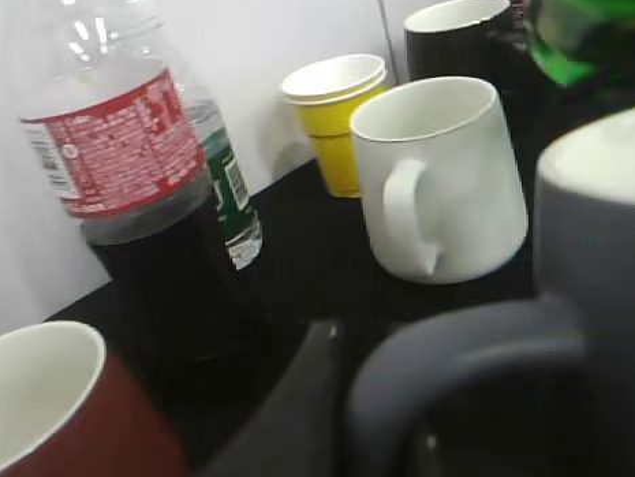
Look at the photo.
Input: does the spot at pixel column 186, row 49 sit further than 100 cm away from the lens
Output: No
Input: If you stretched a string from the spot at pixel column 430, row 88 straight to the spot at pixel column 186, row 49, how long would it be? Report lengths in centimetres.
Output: 17.5 cm
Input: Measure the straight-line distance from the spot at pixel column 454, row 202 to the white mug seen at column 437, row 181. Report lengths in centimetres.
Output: 1.5 cm
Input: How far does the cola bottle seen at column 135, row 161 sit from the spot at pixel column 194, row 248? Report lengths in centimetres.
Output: 4.7 cm
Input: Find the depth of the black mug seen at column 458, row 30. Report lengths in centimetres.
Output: 48.8 cm
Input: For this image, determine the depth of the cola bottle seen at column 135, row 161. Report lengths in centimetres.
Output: 26.3 cm
